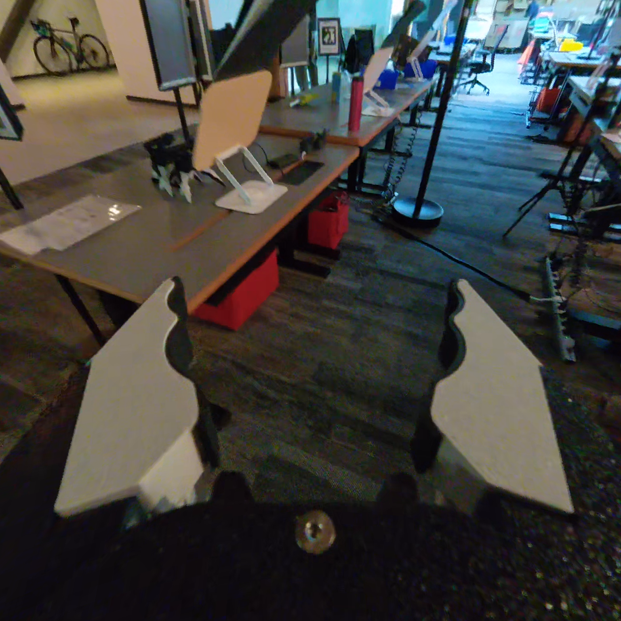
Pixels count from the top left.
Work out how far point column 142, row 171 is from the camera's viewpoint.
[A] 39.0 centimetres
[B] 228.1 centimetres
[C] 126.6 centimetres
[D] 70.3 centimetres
C
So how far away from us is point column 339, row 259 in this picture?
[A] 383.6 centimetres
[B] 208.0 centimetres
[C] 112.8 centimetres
B
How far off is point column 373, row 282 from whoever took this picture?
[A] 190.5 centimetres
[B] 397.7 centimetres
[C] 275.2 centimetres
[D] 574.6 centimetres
A
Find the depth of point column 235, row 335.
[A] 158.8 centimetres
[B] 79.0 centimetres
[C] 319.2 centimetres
A
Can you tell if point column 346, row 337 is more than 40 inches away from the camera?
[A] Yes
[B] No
A
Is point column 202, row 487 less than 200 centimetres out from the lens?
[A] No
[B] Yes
B
